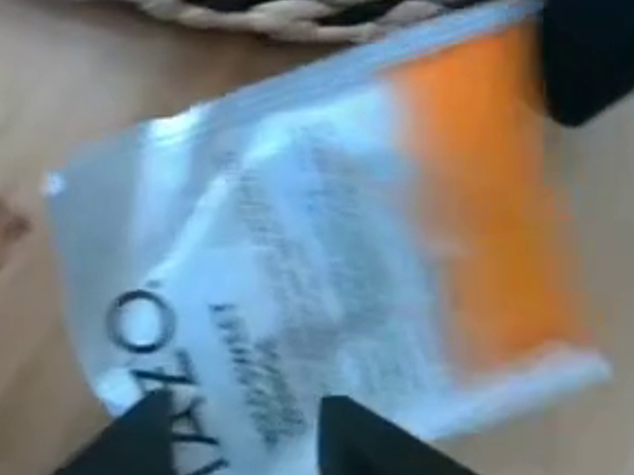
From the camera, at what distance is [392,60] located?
12.9 cm

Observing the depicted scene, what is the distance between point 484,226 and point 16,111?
83 millimetres

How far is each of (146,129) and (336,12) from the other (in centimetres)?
4.5

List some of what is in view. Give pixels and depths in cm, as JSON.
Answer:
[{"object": "tea packet", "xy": [334, 259], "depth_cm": 12.0}]

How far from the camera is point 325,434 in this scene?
100 millimetres

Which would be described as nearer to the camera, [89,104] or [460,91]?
[89,104]

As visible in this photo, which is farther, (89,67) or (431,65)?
(431,65)

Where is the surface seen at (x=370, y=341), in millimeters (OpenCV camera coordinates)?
(9, 18, 124)

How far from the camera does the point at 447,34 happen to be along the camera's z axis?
135 millimetres

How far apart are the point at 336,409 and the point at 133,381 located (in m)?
0.03

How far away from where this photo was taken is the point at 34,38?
0.10m

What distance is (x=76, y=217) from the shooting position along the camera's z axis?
0.339 feet

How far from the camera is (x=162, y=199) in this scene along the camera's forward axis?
0.354ft

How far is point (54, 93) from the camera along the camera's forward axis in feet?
0.35

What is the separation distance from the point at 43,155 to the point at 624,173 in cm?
13.7

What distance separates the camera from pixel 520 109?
0.466ft

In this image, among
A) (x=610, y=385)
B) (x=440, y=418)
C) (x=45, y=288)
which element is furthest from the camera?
(x=610, y=385)

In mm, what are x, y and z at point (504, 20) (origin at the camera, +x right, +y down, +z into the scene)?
(33, -39, 141)
